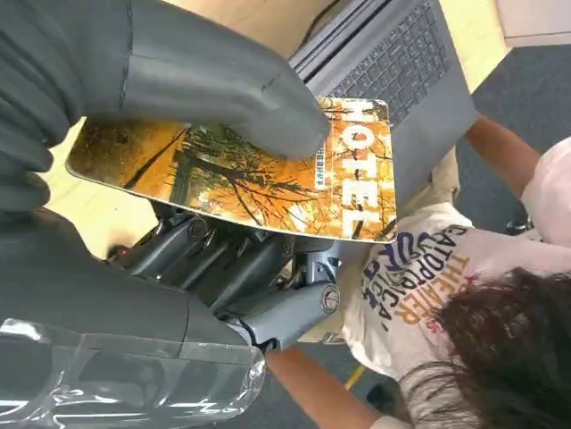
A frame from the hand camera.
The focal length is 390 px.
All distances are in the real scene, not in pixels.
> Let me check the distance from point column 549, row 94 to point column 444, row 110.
Around 189.5 cm.
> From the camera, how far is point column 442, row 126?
54.3 cm or so.
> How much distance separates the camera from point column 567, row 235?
It's roughly 45.2 cm from the lens.
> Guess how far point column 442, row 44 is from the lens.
49.1 cm from the camera.
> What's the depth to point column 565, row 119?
Depth: 206.8 cm.
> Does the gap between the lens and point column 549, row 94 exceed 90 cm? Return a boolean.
True
